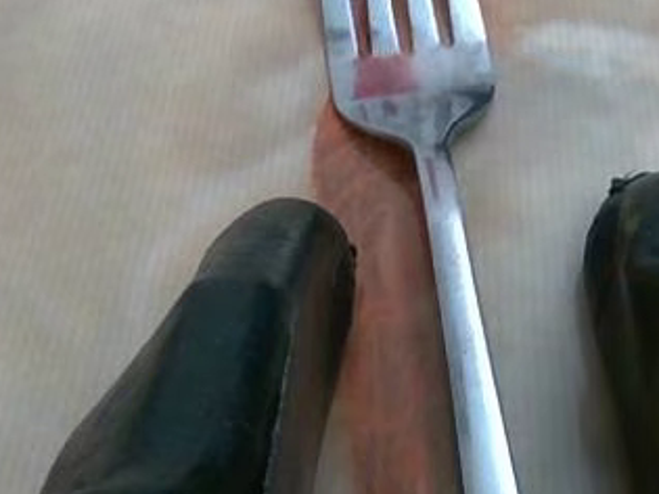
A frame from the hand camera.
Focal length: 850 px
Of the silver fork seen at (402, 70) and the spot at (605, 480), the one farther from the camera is the silver fork seen at (402, 70).
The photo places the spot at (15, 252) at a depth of twelve centimetres.
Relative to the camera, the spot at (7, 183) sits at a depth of twelve centimetres.
